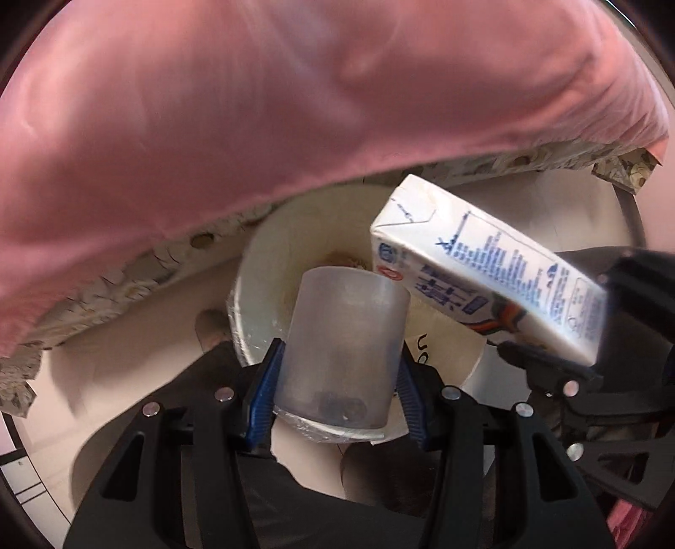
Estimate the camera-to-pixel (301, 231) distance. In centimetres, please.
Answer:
28.4
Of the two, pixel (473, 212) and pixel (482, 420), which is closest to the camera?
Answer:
pixel (482, 420)
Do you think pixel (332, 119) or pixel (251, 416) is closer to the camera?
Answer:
pixel (251, 416)
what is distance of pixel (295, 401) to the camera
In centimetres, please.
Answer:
8.0
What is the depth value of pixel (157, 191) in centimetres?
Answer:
8.2
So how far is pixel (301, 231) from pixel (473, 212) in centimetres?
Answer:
21.2
